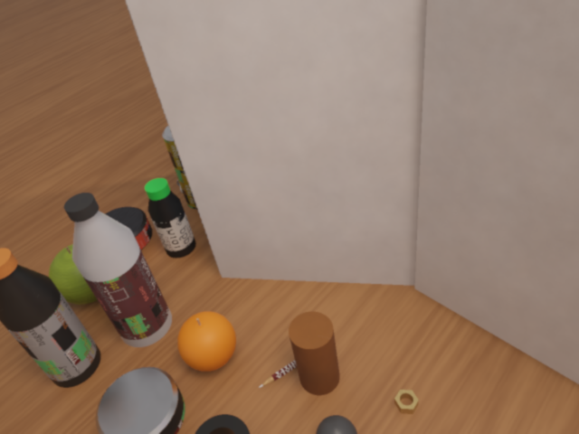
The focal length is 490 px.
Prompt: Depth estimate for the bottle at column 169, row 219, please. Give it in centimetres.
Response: 63.3 cm.

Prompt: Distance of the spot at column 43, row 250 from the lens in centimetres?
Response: 73.4 cm.

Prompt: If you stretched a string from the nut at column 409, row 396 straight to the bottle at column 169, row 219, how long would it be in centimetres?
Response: 35.7 cm.

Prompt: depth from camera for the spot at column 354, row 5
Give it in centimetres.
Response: 38.3 cm.

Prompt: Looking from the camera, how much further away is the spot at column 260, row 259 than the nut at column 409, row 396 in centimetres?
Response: 12.1 cm.

